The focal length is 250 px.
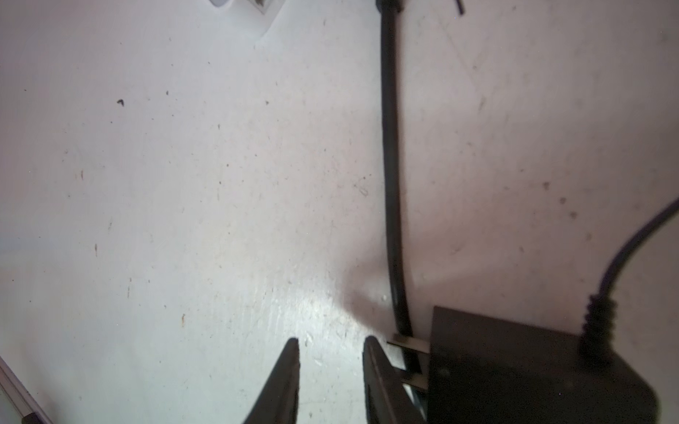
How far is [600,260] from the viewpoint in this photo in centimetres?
8.0

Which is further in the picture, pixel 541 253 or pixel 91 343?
pixel 91 343

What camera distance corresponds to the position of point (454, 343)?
0.078 metres

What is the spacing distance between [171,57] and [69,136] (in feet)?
0.515

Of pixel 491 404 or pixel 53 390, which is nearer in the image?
pixel 491 404

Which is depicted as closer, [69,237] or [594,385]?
[594,385]

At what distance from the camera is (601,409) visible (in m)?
0.064

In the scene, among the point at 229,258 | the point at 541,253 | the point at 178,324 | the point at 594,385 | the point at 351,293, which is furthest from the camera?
the point at 178,324

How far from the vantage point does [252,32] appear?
0.394ft

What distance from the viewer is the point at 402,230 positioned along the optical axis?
10.3 centimetres

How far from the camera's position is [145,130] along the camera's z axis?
6.49 inches

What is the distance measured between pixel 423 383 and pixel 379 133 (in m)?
0.094

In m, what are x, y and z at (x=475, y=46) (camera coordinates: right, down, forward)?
(0.047, -0.054, 0.088)

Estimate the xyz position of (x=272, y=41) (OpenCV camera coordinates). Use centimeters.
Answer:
(-3.3, -7.8, 11.9)

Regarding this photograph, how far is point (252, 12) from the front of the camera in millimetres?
108

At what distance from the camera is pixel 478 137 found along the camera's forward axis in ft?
0.295

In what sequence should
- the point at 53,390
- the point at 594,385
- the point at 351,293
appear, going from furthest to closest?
the point at 53,390
the point at 351,293
the point at 594,385

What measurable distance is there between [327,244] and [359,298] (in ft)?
0.090

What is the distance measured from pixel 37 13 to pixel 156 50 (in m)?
0.201

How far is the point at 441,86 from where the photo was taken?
0.093 meters

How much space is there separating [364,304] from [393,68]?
0.306ft

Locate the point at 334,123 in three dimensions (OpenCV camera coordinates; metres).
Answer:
(-0.002, -0.037, 0.110)

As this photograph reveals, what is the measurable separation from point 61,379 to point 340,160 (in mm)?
405
